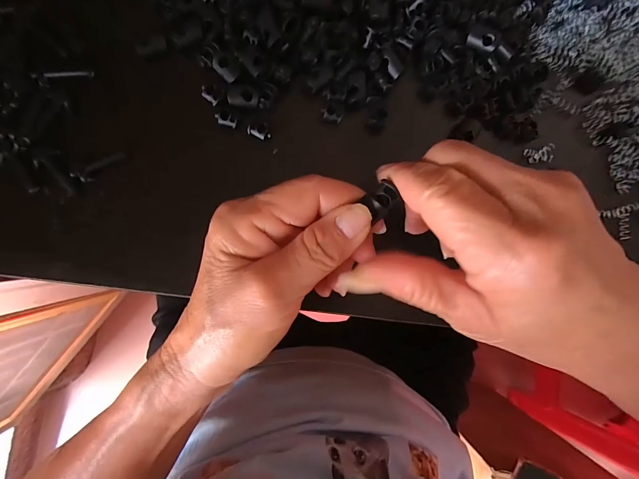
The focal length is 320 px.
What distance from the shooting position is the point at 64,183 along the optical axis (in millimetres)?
202

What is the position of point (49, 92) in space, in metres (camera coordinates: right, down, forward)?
(-0.170, -0.092, 0.201)

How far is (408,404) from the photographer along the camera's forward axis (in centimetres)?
30.7

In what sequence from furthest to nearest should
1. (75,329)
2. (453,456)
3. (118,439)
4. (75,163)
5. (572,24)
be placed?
(75,329)
(453,456)
(572,24)
(75,163)
(118,439)

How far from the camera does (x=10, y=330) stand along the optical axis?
513 millimetres

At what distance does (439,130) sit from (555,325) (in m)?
0.155

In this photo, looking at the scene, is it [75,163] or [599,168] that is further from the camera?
[599,168]

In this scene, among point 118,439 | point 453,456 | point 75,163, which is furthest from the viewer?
point 453,456

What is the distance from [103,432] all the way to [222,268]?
113mm

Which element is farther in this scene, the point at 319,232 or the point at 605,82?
the point at 605,82

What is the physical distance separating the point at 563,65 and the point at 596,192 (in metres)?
0.093

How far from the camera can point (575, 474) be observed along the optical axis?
542mm

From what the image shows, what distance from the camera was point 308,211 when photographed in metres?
0.149

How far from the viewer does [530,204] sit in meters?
0.114

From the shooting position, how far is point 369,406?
29.1 cm

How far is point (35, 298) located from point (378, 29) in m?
0.605

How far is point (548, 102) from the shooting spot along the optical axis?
22.6 cm

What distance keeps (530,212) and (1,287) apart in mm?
592

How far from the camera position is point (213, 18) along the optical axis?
0.204m

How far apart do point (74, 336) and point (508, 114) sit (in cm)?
90.1

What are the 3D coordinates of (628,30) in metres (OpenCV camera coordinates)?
(0.224, -0.152, 0.232)

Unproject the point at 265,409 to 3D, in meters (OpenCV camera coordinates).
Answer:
(-0.048, 0.152, 0.287)

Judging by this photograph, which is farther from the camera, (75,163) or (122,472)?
(75,163)
